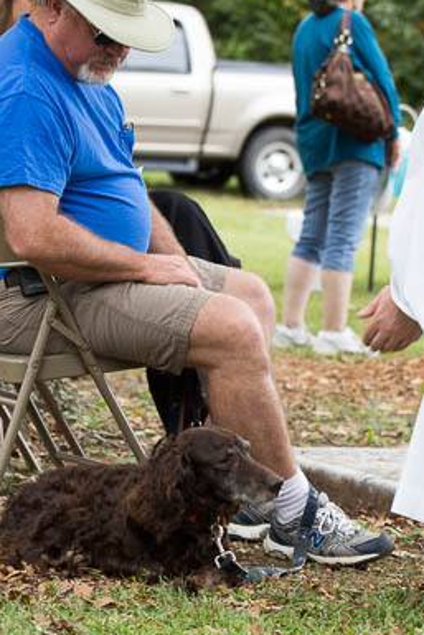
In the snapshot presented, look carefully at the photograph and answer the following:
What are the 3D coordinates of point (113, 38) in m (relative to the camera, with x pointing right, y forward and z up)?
(-0.29, 7.70, 0.81)

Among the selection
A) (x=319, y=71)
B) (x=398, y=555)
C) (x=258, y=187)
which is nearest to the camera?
(x=398, y=555)

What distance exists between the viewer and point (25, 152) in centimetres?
761

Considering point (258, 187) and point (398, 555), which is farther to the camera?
point (258, 187)

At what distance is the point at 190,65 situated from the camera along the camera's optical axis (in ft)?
106

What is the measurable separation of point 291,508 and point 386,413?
494 centimetres

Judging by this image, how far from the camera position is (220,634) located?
6671 mm

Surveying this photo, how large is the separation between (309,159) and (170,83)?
16.1 metres

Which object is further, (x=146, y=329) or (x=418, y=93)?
(x=418, y=93)

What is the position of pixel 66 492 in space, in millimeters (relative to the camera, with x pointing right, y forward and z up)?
(-431, 7822, -519)

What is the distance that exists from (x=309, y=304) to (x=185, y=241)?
34.0 ft

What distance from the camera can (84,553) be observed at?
762 centimetres

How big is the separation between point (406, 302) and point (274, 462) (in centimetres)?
82

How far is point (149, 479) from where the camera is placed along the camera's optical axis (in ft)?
24.0

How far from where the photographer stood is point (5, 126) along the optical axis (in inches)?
301

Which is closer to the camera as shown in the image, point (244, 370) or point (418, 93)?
point (244, 370)

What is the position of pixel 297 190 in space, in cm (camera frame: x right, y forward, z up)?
(109, 3355, 162)

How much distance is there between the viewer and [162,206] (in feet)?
30.3

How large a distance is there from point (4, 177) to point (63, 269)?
0.37m

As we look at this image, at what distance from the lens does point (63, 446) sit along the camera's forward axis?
1073 cm

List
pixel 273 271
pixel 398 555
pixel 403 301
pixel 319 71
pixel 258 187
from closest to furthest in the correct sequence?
1. pixel 403 301
2. pixel 398 555
3. pixel 319 71
4. pixel 273 271
5. pixel 258 187

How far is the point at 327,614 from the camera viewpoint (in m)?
7.17

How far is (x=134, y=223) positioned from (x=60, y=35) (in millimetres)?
667
